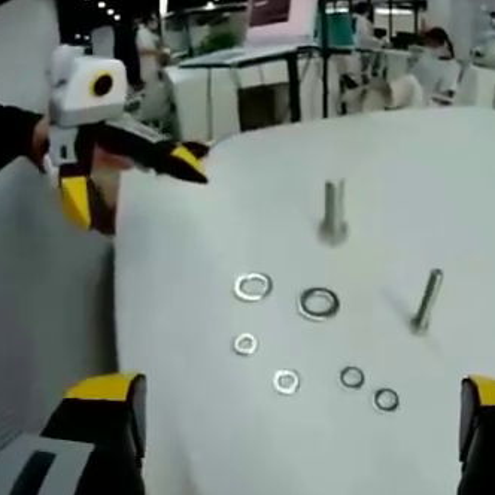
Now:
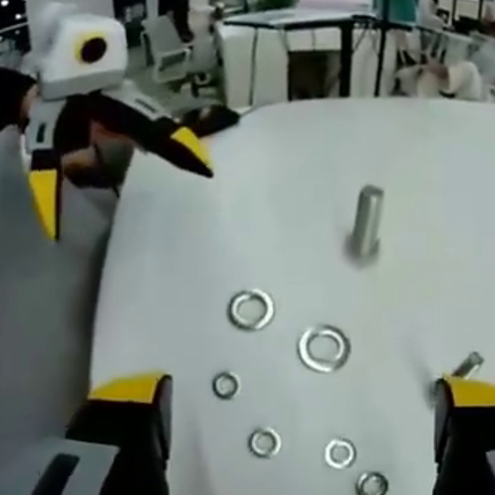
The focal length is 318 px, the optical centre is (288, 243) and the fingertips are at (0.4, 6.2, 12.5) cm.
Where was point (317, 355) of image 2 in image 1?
[313, 310]
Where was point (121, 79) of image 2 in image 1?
[121, 112]
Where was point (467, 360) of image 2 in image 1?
[430, 277]
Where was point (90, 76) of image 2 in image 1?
[99, 107]
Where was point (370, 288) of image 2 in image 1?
[346, 257]
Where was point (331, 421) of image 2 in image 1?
[337, 354]
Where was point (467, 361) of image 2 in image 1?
[430, 278]
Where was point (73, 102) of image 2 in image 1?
[83, 130]
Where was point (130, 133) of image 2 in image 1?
[133, 155]
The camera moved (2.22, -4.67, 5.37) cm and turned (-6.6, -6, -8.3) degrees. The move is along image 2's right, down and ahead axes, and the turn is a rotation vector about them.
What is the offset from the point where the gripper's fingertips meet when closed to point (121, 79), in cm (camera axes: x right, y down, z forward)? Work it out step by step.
In image 1: (121, 112)
Lens distortion: too large to triangulate
Depth by eye ≈ 21.8 cm
Right of the camera ≈ -14.3 cm
Down from the camera ≈ -14.0 cm
From the fingertips = (right, down, depth) - fingertips = (-14.3, -14.0, 21.8) - (0.4, 6.2, 12.5) = (-14.7, -20.2, 9.3) cm
If I closed now, would that point be between the fingertips? no
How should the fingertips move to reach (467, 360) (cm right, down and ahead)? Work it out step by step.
In image 1: (430, 277)
Lens distortion: too large to triangulate
Depth by eye ≈ 14.0 cm
Right of the camera ≈ 9.4 cm
Down from the camera ≈ 6.1 cm
From the fingertips = (right, down, depth) - fingertips = (9.4, 6.1, 14.0) - (0.4, 6.2, 12.5) = (9.0, -0.1, 1.5) cm
If I closed now, would that point be between the fingertips? no
